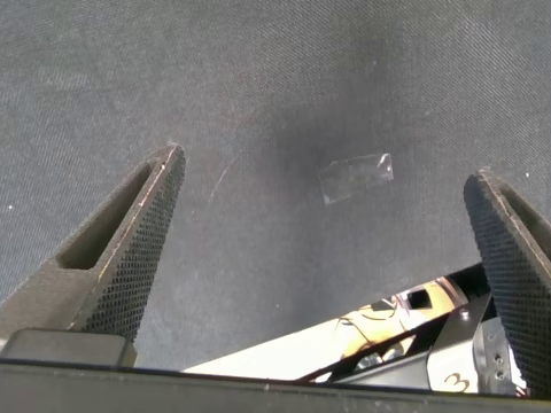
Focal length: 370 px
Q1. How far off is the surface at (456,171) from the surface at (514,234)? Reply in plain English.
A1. ~231 millimeters

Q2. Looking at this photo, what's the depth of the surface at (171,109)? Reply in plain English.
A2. It's about 246 millimeters away.

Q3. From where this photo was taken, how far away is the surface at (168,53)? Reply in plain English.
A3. The camera is 230 millimeters from the surface at (168,53).

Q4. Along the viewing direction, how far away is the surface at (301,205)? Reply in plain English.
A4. Approximately 295 millimeters.

